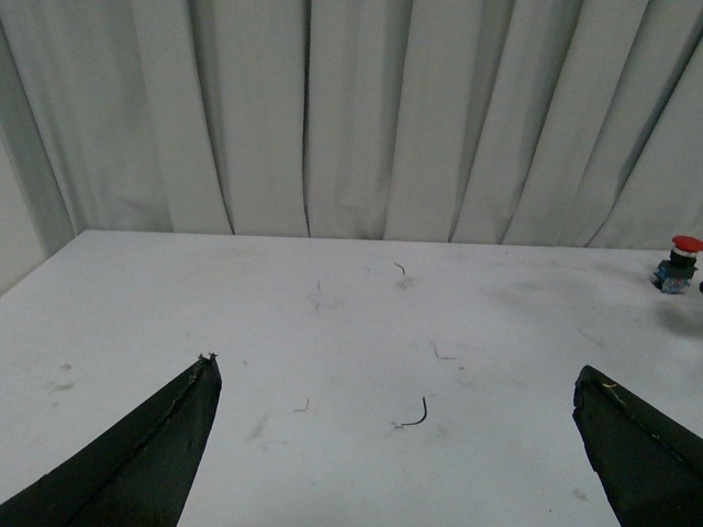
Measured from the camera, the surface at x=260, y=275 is 60.9 centimeters away.
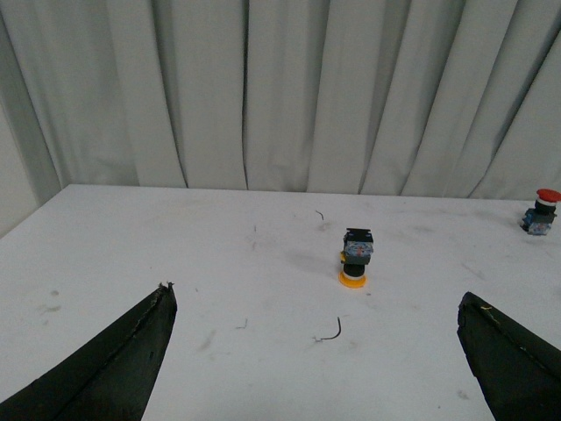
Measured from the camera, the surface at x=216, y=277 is 48.7 centimeters away.
